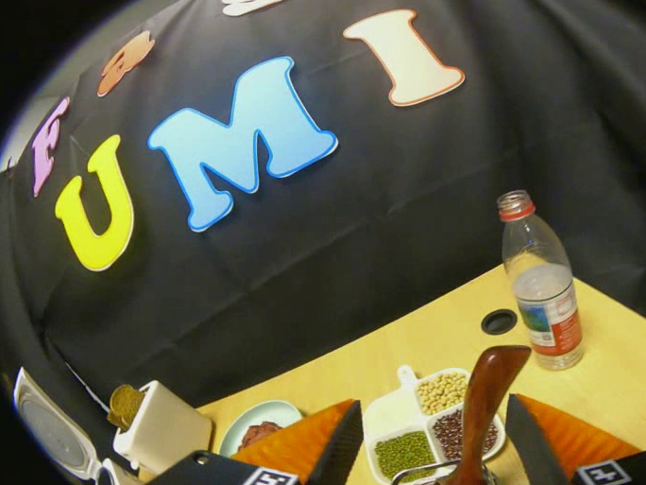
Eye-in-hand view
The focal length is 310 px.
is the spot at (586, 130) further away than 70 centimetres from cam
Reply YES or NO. NO.
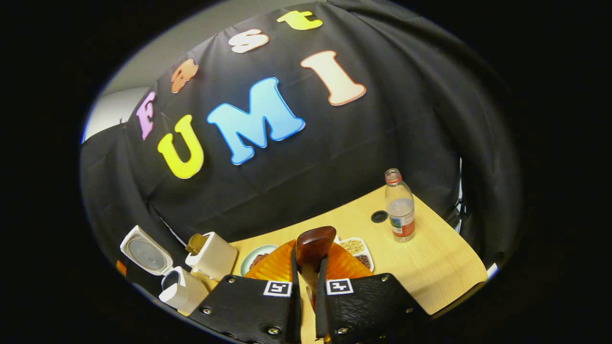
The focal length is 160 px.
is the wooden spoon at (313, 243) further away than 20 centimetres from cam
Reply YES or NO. NO.
